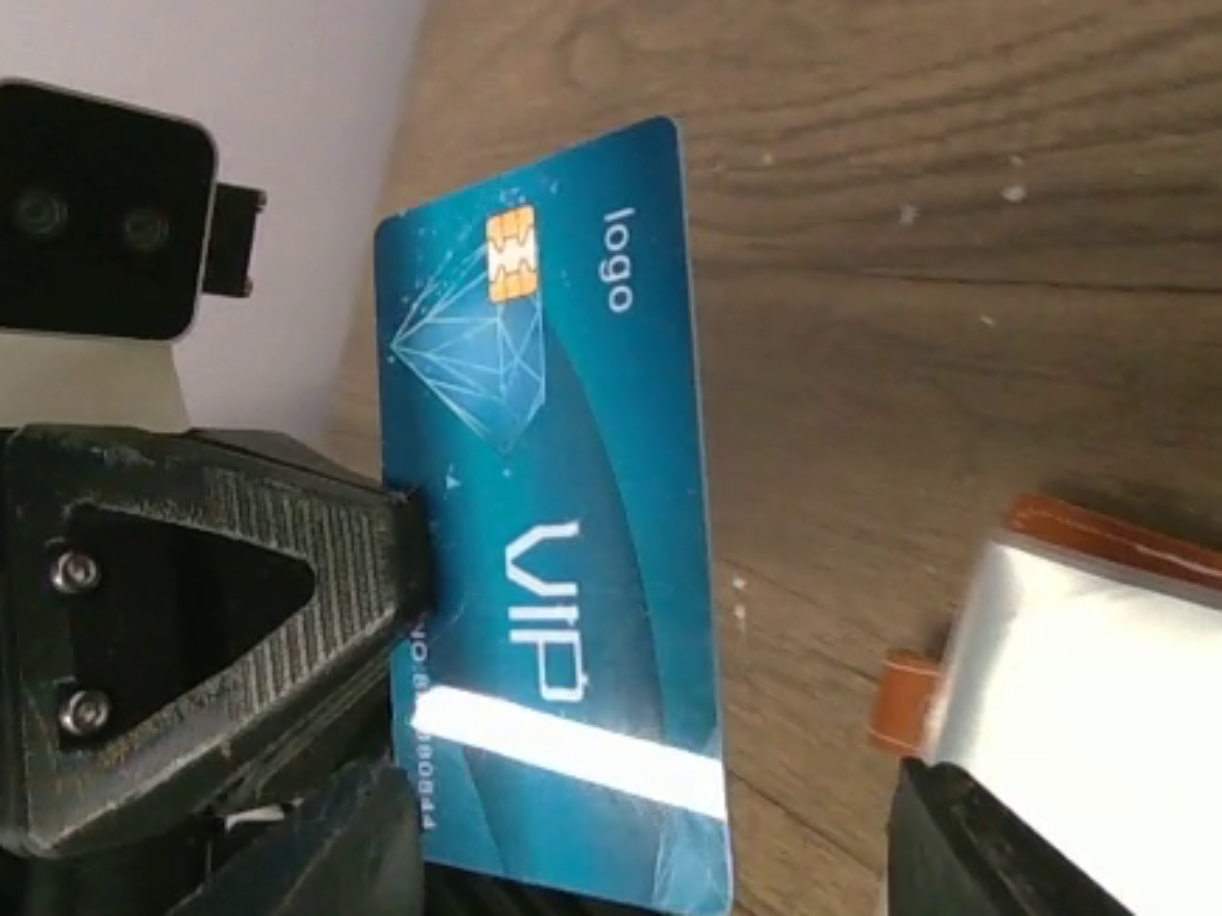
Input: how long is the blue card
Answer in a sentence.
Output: End to end, the blue card spans about 3.3 inches.
